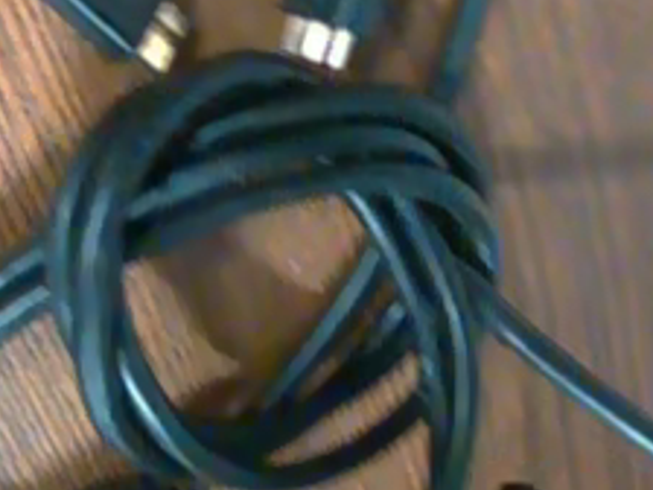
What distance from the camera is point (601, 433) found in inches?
9.31

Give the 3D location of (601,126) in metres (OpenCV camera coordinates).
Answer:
(0.053, -0.024, 0.199)

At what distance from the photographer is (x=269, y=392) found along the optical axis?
0.18m

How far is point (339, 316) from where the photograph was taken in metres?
0.18

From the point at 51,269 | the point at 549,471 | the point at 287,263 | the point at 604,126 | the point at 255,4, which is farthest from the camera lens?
the point at 549,471

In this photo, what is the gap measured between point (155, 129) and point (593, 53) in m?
0.10

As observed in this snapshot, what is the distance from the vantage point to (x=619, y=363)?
0.754 ft

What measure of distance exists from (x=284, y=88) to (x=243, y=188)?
0.057ft

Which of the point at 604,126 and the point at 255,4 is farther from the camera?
the point at 604,126

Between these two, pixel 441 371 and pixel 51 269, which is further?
pixel 441 371

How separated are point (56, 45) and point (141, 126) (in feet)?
0.07

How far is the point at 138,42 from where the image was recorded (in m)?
0.14

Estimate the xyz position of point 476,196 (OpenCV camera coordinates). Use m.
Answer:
(0.025, -0.008, 0.168)

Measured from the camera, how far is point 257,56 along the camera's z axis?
143 mm

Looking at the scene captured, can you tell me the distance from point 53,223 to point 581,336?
0.13 metres

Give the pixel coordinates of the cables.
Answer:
(278, 252)

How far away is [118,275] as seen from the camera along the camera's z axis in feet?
0.43

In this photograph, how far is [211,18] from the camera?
0.15 metres
